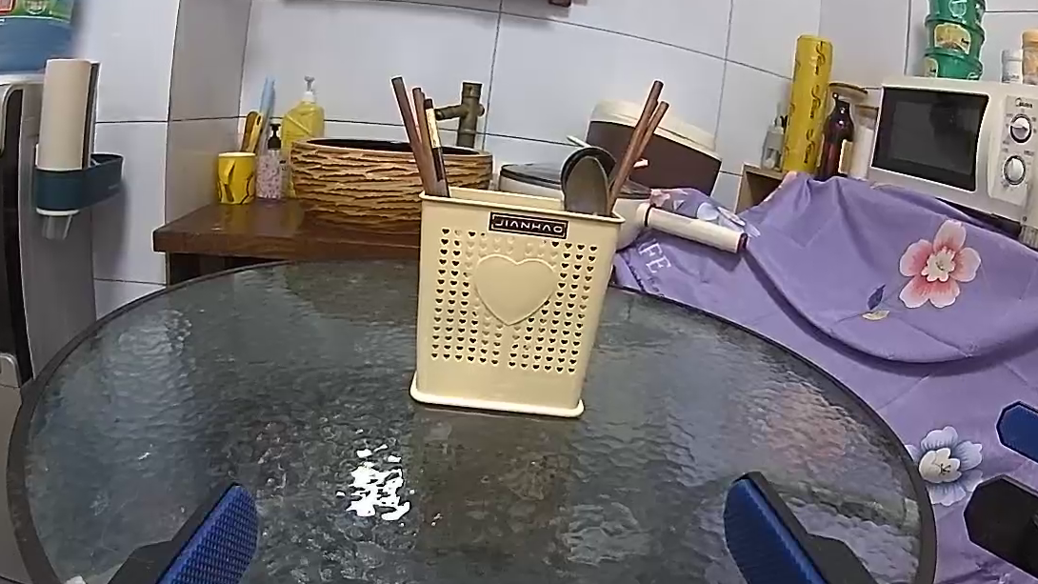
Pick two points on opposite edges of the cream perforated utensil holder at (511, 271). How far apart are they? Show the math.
True span: about 13.2 cm
Edge pixels: (418, 293), (601, 311)
Span in the image = sqrt((601 - 418)^2 + (311 - 293)^2) = 184 px
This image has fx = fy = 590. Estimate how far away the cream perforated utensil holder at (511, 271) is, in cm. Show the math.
Distance = focal length * true span / span in the image = 590 * 13.2 / 184 = 42.3 cm
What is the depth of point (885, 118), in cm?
100.0
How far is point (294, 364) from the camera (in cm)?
47.5
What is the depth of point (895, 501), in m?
0.354
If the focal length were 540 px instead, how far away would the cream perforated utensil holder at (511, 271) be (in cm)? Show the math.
Distance = focal length * true span / span in the image = 540 * 13.2 / 184 = 38.7 cm
